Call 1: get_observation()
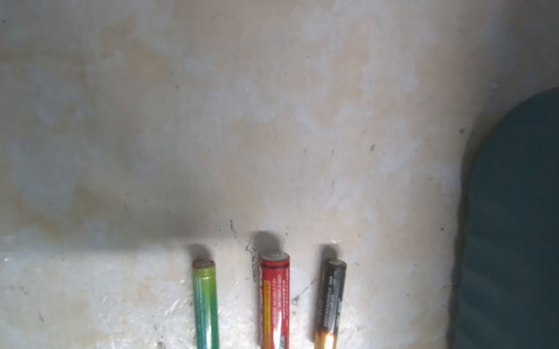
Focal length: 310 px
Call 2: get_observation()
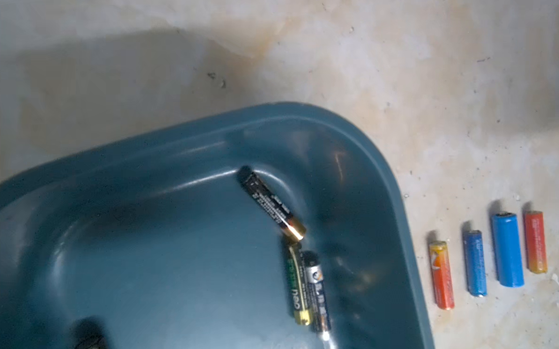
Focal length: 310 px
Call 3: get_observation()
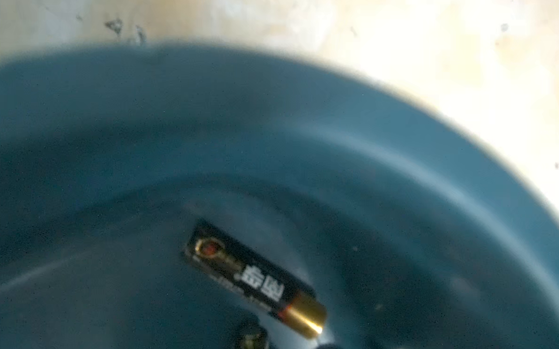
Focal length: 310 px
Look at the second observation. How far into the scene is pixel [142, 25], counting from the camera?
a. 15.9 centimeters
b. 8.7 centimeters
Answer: a
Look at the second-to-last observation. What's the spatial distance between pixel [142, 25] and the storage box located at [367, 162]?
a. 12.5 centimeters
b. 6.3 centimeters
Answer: a
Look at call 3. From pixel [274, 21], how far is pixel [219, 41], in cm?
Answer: 1.5 centimeters
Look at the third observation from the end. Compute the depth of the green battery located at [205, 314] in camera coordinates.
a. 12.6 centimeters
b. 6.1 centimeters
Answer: a
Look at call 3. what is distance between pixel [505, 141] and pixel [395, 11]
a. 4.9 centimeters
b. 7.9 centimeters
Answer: a
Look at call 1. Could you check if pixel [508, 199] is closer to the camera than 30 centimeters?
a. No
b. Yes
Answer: b
